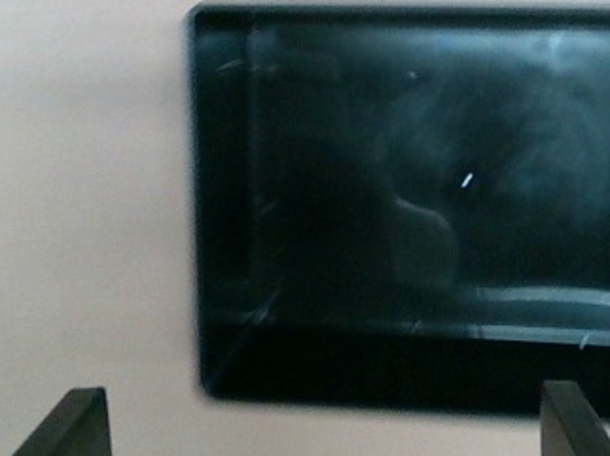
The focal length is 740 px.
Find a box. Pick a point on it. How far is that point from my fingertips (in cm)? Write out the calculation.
Where the fingertips would meet: pixel (325, 398), depth ≈ 16.4 cm
Box: pixel (480, 209), depth ≈ 50.8 cm
Forward = object depth - fingertip depth = 50.8 - 16.4 = 34.4 cm
Right of the fingertips ≈ 8.4 cm
Down from the fingertips ≈ -0.6 cm
Distance = √(forward² + right² + down²) = √(34.4² + 8.4² + (-0.6)²) = 35.4 cm
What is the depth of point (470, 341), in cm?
51.7
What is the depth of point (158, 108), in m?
0.522
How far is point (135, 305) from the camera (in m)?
0.547
